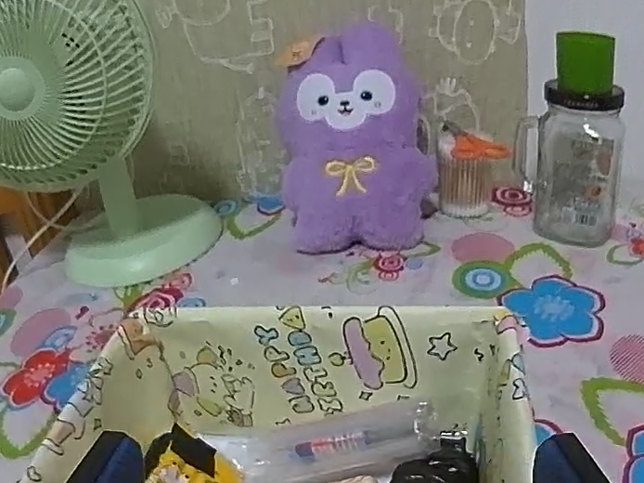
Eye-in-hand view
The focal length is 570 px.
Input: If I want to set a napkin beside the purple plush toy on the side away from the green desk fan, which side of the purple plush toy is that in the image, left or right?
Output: right
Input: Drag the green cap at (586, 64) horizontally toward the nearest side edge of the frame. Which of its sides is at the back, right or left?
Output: left
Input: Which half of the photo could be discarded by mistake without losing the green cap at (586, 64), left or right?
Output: left
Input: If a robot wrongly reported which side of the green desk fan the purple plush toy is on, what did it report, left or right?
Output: left
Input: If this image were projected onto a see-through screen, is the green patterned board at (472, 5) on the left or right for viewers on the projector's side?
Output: right
